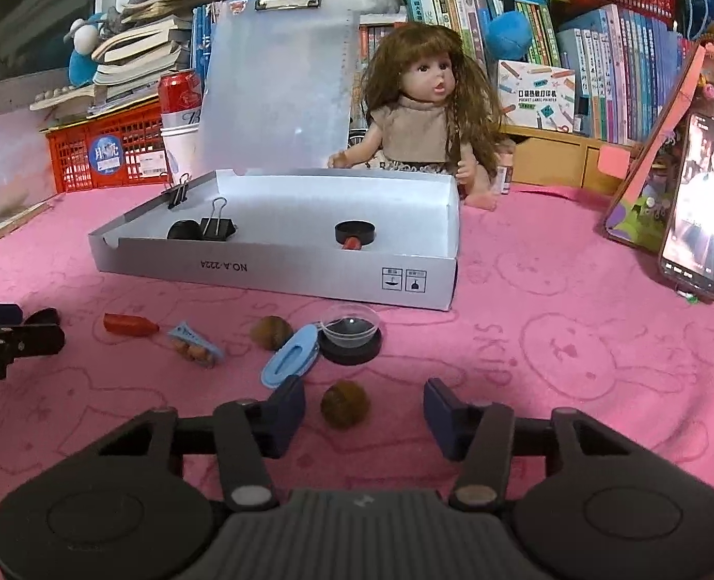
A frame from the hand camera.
I'm wondering how far the spot at pixel (347, 196) is from the spot at pixel (312, 226).
[a] 2.2 inches
[b] 3.7 inches
[c] 1.3 inches
[b]
Checking: how far is the spot at pixel (317, 260) from my camera right now?
[a] 4.3 inches
[b] 9.2 inches
[c] 41.4 inches
[d] 19.5 inches
[b]
Does the spot at pixel (312, 226) sit beyond the 30 inches mark from the camera?
[a] Yes
[b] No
[b]
Distance of the spot at pixel (489, 439) from the lens?
[a] 1.5 inches
[b] 0.7 inches
[c] 2.9 inches
[c]
Which of these is closer to the viewer: the spot at pixel (351, 433) or the spot at pixel (347, 196)?
[a] the spot at pixel (347, 196)
[b] the spot at pixel (351, 433)
[b]
Can you measure the spot at pixel (424, 159) to the spot at pixel (489, 439)?
[a] 16.8 inches
[b] 23.6 inches
[a]
Please estimate how far the spot at pixel (351, 433) lies from the spot at pixel (412, 184).
[a] 12.7 inches
[b] 2.9 inches
[c] 6.0 inches
[d] 26.8 inches
[a]
Let me know the depth of the spot at pixel (424, 159).
[a] 17.8 inches
[b] 9.1 inches
[c] 12.7 inches
[d] 24.9 inches
[a]
